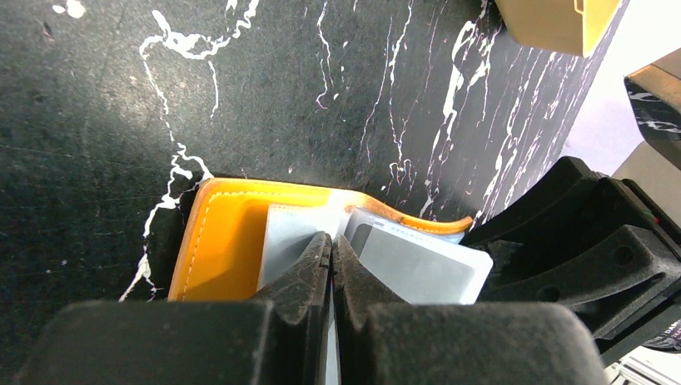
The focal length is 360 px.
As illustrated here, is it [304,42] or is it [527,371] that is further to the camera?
[304,42]

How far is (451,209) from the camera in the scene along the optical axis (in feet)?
0.916

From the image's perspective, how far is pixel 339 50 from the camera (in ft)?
0.376

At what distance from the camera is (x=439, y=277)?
6.08 inches

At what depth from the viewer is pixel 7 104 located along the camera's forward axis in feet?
0.195

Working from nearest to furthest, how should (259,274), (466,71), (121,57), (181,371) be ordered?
(181,371)
(121,57)
(259,274)
(466,71)

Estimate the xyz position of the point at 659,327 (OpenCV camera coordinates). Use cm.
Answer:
(13.7, 5.8, 15.4)

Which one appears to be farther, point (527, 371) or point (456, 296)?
point (456, 296)

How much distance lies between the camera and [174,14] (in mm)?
74

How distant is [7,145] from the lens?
2.42 inches

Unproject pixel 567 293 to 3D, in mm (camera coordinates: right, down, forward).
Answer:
(96, 43, 152)

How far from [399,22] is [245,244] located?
0.315 ft

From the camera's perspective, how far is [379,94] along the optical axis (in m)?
0.141

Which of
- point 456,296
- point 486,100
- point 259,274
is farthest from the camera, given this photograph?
point 486,100

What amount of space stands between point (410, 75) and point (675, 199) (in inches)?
5.76

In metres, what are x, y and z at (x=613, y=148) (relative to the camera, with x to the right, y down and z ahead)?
(0.460, -0.074, 0.607)

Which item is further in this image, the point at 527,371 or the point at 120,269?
the point at 120,269

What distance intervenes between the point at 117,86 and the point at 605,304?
18.8 centimetres

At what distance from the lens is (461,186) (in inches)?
10.71

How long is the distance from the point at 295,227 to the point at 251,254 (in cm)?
1.8

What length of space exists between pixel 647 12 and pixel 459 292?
0.629 meters

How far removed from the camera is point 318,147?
0.126 m
